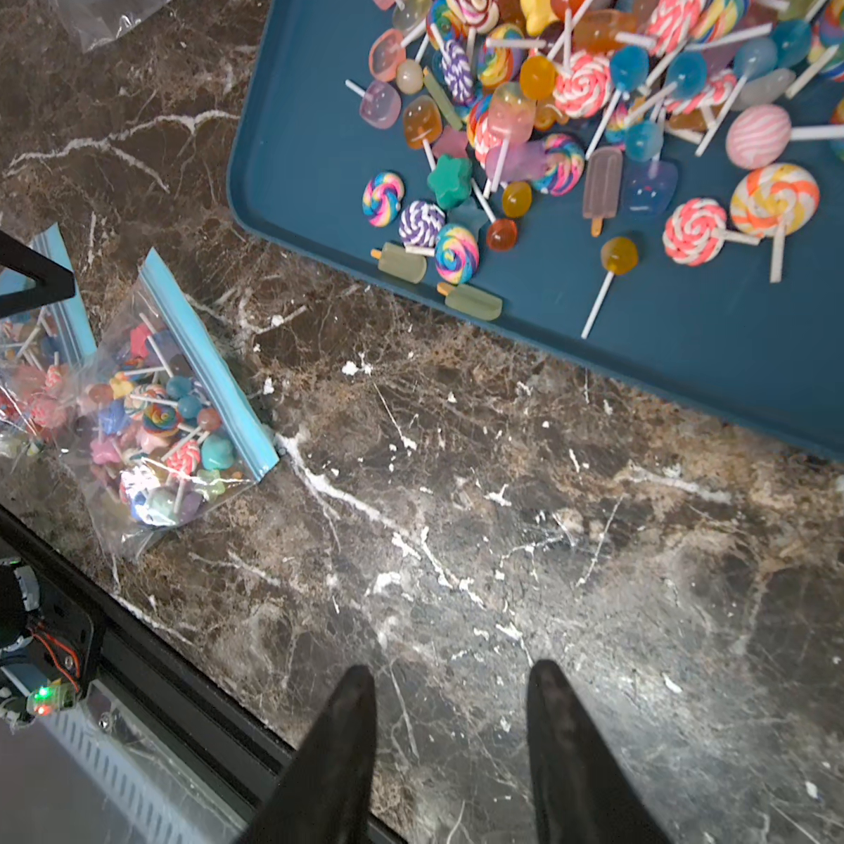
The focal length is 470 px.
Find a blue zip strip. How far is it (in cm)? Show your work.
Position in the image: (187, 326)
Edge pixels: (146, 260), (269, 470)
Span in pixels = sqrt((269 - 146)**2 + (470 - 260)**2) = 243 px
Physical span ~ 15.8 cm
Depth = focal length * physical span / span in pixels = 470 * 15.8 / 243 = 30.6 cm
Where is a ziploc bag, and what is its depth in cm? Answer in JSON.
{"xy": [173, 446], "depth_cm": 30.2}
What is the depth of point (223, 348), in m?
0.316
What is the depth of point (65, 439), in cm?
35.3
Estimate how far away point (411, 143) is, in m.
0.247
